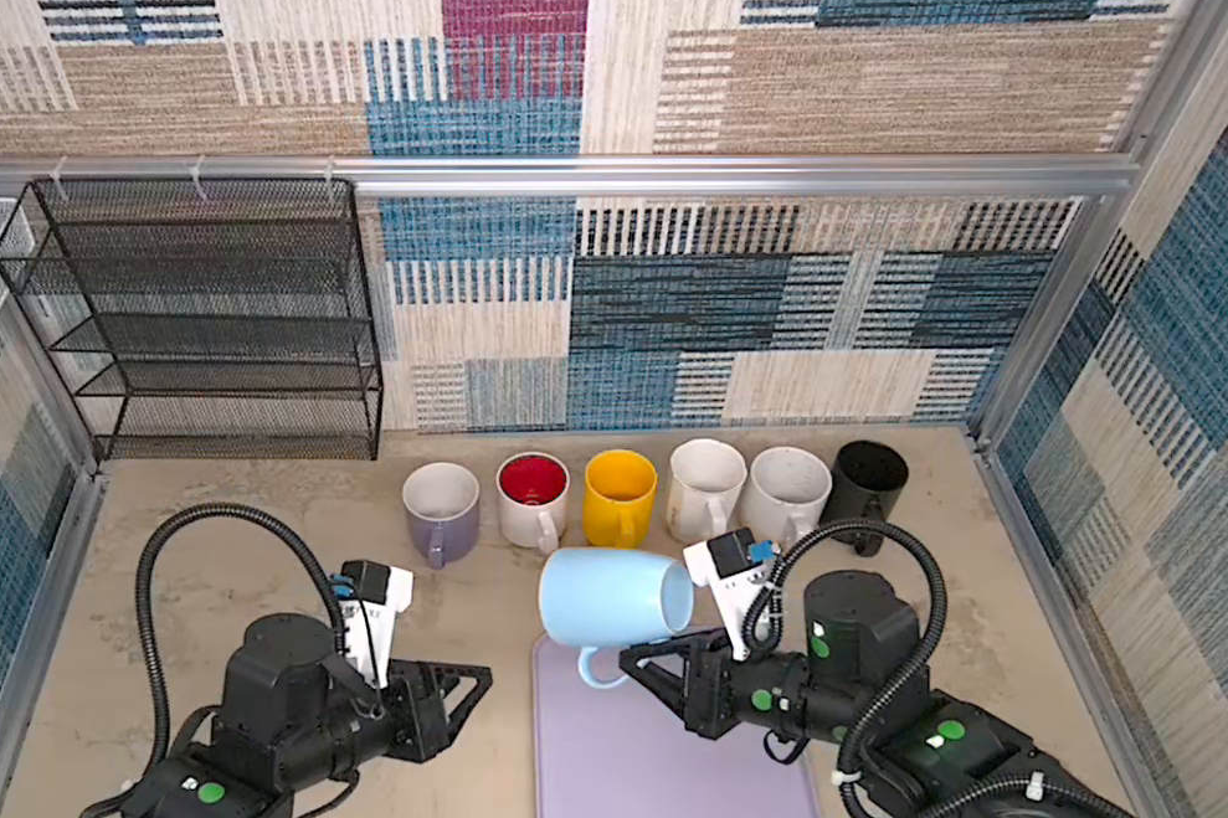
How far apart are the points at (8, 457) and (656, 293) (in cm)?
78.4
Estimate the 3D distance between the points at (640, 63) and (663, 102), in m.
0.048
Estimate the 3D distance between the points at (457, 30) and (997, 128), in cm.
55.6
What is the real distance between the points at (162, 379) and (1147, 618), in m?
1.157
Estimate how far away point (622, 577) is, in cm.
74.6
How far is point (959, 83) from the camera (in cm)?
91.9
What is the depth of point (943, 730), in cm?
59.0
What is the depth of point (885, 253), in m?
1.077
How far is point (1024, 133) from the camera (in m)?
0.963
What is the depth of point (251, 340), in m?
1.155
